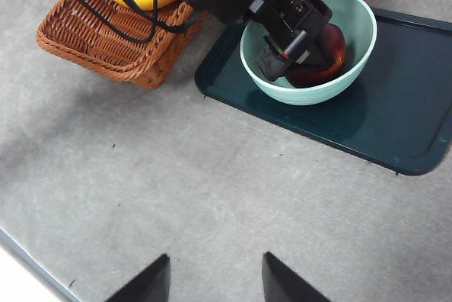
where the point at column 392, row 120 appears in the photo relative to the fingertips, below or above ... Above
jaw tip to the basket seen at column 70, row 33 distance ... 0.444 meters
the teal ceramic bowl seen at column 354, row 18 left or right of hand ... Right
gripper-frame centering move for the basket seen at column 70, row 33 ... Left by 0.190 meters, up by 0.089 meters
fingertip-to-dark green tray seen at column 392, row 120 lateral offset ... Right by 0.163 meters
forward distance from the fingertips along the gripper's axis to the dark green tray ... 0.213 meters
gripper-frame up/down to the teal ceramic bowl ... Up by 0.097 meters
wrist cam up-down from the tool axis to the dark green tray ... Up by 0.010 meters
